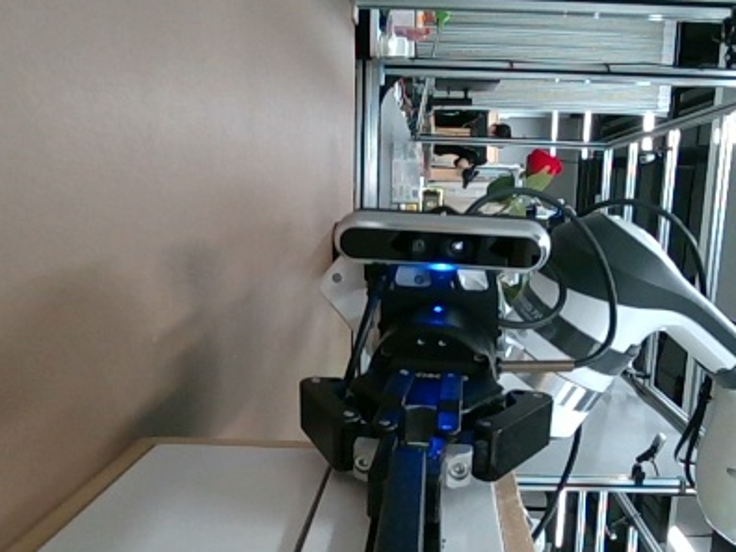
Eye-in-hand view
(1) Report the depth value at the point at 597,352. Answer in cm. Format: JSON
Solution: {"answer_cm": 50.8}
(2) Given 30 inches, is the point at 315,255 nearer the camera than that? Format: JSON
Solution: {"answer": false}
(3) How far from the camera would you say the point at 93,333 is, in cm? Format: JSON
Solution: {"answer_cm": 35.9}
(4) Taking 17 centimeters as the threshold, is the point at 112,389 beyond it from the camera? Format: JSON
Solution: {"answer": true}
